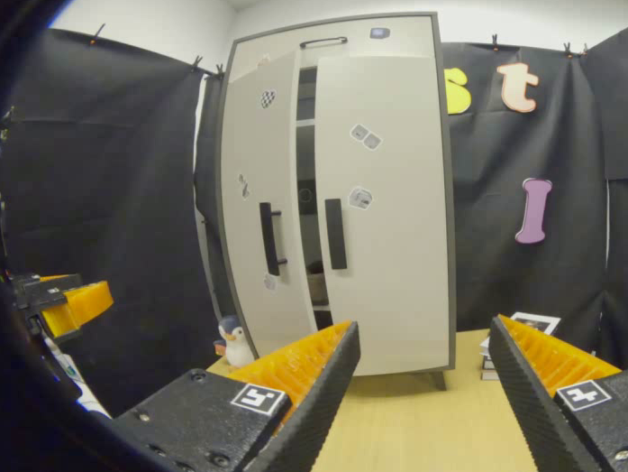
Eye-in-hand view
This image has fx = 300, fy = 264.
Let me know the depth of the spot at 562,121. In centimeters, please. About 74.2 centimeters.
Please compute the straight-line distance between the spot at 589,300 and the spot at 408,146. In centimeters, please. About 119.6 centimeters.
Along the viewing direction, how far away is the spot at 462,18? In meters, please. About 0.827 meters.
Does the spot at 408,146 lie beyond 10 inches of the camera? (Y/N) Y.
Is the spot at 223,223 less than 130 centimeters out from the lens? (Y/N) Y.
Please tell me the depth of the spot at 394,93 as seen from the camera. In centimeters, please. About 46.7 centimeters.
